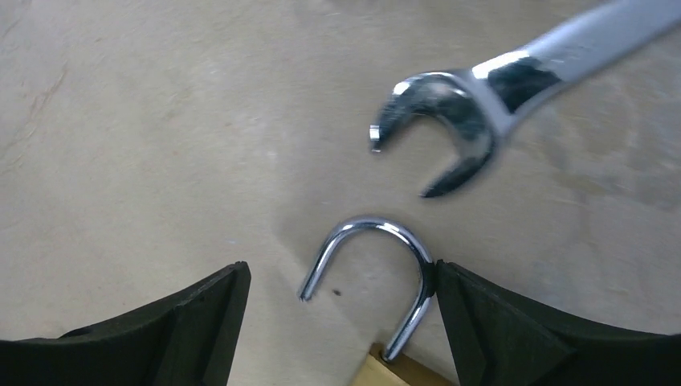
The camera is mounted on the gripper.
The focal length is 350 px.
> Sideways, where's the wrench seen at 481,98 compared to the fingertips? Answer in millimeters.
For the fingers to line up with the wrench seen at 481,98, the hand should shift 53 millimeters to the right.
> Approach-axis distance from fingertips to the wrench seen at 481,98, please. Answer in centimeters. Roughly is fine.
Moving straight along its axis, the tool tip reaches the level of the wrench seen at 481,98 after 4 centimeters.
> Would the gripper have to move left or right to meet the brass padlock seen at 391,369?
To reach the brass padlock seen at 391,369, the hand has to go right.
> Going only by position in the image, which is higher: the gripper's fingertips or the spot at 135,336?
In the image, the gripper's fingertips appear higher than the spot at 135,336.
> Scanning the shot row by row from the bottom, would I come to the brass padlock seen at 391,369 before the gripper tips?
Yes.
